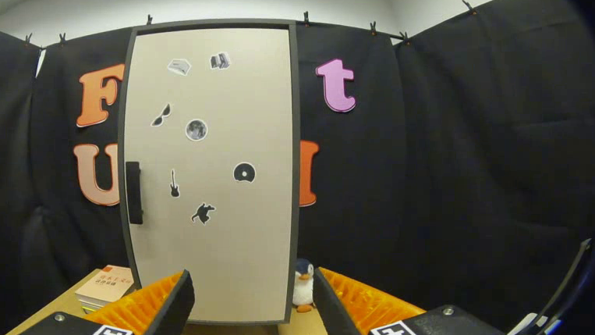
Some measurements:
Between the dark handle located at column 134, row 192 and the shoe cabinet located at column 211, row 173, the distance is 16.5 centimeters.
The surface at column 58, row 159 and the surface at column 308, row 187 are 120.3 centimeters apart.
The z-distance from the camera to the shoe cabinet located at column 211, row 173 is 47.2 centimeters.
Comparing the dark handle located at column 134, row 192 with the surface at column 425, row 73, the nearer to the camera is the dark handle located at column 134, row 192.
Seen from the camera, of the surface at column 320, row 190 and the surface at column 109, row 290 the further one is the surface at column 320, row 190.
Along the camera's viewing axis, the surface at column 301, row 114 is 110.7 centimeters out.
